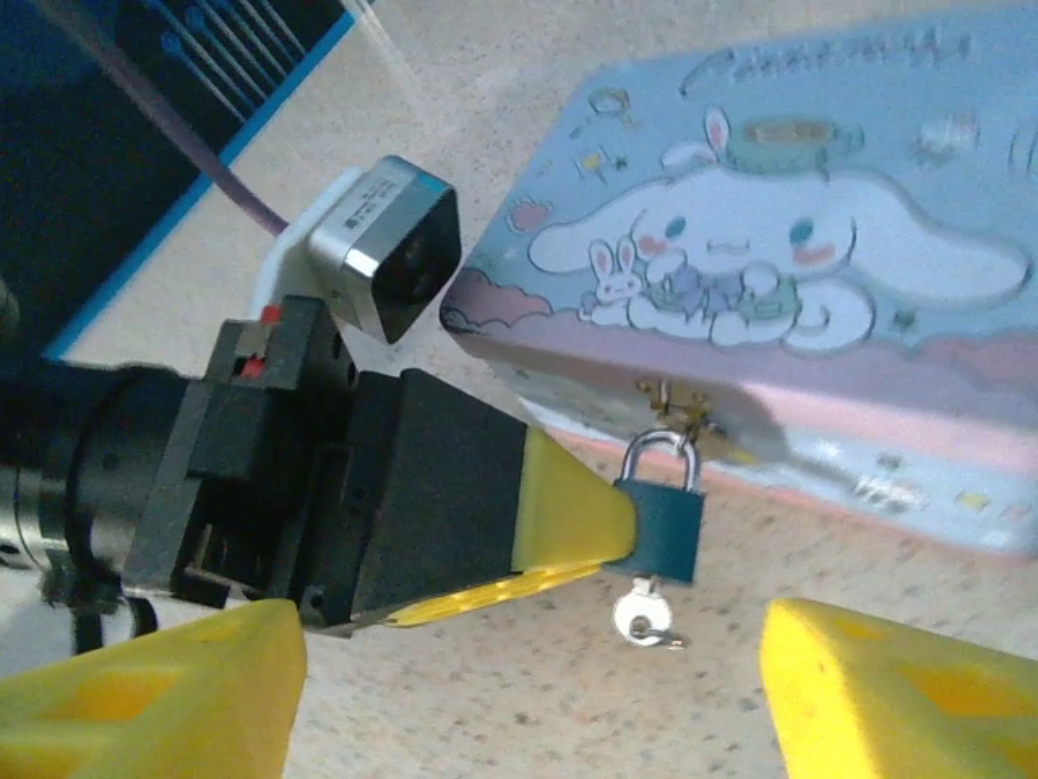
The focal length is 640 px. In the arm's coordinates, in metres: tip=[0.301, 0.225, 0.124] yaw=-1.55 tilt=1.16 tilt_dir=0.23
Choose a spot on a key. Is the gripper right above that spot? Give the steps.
Key: pixel (644, 615)
Where the gripper would land: (712, 748)
Error right in the picture ≈ -0.003 m
Error up in the picture ≈ 0.024 m
Picture right, in the arm's axes = (cos(yaw), sin(yaw)) = (cos(-1.55), sin(-1.55)) = (0.021, -1.000)
Picture up, in the arm's axes = (-sin(yaw), cos(yaw)) = (1.000, 0.021)
Move = error right × picture right + error up × picture up = -0.003 × (0.021, -1.000) + 0.024 × (1.000, 0.021) = (0.024, 0.004) m
Goal = tip + move = (0.301, 0.225) + (0.024, 0.004) = (0.325, 0.229) m
Length of the move = √(0.024² + 0.004²) = 0.024 m
Lined up (within 0.02 m)? 0.024 ≥ 0.02, so no
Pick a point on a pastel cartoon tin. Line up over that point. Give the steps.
Pastel cartoon tin: pixel (779, 244)
Where the gripper would land: (712, 748)
Error right in the picture ≈ 0.054 m
Error up in the picture ≈ 0.099 m
Picture right, in the arm's axes = (cos(yaw), sin(yaw)) = (cos(-1.55), sin(-1.55)) = (0.021, -1.000)
Picture up, in the arm's axes = (-sin(yaw), cos(yaw)) = (1.000, 0.021)
Move = error right × picture right + error up × picture up = 0.054 × (0.021, -1.000) + 0.099 × (1.000, 0.021) = (0.100, -0.052) m
Goal = tip + move = (0.301, 0.225) + (0.100, -0.052) = (0.401, 0.173) m
Length of the move = √(0.100² + (-0.052)²) = 0.113 m
Lined up to begin with (within 0.02 m)? 0.113 ≥ 0.02, so no
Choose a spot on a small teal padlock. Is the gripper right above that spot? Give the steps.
Small teal padlock: pixel (665, 528)
Where the gripper would land: (712, 748)
Error right in the picture ≈ 0.007 m (measured in the arm's xy plane; from this camera angle, the point appears left of the landing spot)
Error up in the picture ≈ 0.043 m
Picture right, in the arm's axes = (cos(yaw), sin(yaw)) = (cos(-1.55), sin(-1.55)) = (0.021, -1.000)
Picture up, in the arm's axes = (-sin(yaw), cos(yaw)) = (1.000, 0.021)
Move = error right × picture right + error up × picture up = 0.007 × (0.021, -1.000) + 0.043 × (1.000, 0.021) = (0.043, -0.006) m
Goal = tip + move = (0.301, 0.225) + (0.043, -0.006) = (0.344, 0.219) m
Length of the move = √(0.043² + (-0.006)²) = 0.043 m
Lined up (within 0.02 m)? 0.043 ≥ 0.02, so no
